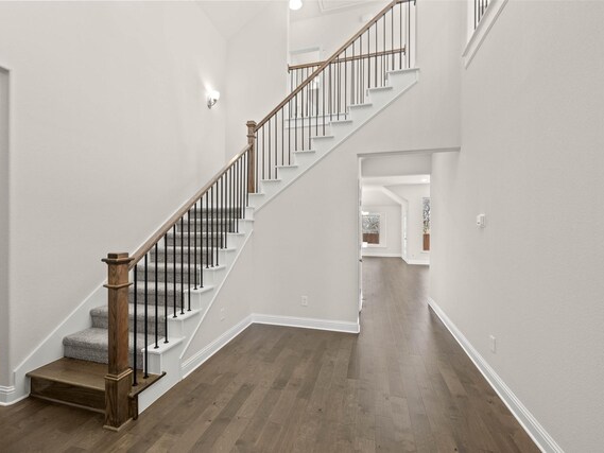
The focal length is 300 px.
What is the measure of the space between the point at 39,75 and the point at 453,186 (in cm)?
433

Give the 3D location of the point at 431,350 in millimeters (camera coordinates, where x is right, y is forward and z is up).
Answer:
(1383, 3276, -1331)

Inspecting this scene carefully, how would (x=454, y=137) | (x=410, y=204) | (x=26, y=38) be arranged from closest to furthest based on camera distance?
(x=26, y=38) < (x=454, y=137) < (x=410, y=204)

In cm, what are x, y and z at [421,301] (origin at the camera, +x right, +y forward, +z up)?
(210, 537, -132)

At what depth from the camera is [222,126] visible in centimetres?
549

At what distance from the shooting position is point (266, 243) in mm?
4114

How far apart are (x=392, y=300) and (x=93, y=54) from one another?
17.6 feet

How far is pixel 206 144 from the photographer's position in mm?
4939

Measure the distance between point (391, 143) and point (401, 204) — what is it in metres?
8.18

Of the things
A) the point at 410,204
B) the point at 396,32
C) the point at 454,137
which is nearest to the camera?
the point at 454,137

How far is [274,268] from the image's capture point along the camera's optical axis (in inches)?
161

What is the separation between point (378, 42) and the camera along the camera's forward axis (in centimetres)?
598

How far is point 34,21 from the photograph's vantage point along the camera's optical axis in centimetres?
241

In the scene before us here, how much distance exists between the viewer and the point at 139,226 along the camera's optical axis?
3.55 m

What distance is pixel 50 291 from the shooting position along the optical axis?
2.55m

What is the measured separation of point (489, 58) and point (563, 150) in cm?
144

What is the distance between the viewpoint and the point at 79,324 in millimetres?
2778

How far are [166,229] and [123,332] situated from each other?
0.80 metres

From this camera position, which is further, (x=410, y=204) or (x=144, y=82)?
(x=410, y=204)

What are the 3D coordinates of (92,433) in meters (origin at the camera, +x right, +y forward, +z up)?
(-1.34, 1.92, -1.33)

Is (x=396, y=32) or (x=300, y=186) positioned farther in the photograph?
(x=396, y=32)

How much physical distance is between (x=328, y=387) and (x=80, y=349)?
2.15m
